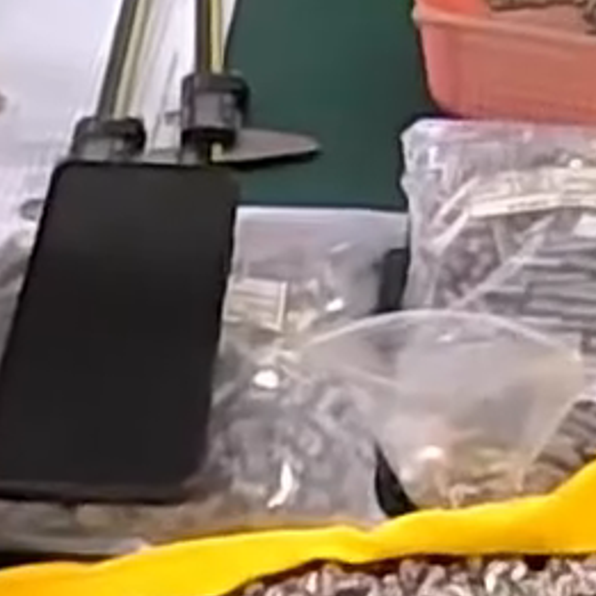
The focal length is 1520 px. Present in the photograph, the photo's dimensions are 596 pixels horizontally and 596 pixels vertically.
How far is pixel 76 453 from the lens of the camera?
538mm

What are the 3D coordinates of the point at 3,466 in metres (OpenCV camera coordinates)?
(-0.100, 0.057, 0.533)

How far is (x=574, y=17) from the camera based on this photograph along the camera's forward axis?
877 millimetres

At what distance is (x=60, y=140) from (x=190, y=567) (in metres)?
0.318

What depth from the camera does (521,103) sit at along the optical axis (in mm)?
770

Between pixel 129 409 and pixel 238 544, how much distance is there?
0.063 metres

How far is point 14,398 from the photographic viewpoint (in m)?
0.553

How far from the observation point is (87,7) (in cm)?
89.3

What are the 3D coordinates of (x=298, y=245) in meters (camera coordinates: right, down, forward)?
(0.000, -0.023, 0.660)

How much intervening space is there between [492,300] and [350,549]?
0.127 m

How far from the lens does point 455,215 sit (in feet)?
2.084

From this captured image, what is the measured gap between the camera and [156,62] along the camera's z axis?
845 millimetres

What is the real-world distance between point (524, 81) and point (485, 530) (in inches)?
11.92

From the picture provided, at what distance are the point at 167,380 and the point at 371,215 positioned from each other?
0.167 m

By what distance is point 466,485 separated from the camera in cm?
57.5

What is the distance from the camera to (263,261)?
25.43 inches

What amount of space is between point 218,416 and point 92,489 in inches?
2.13

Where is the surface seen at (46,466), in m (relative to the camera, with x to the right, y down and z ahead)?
(-0.086, 0.057, 0.535)
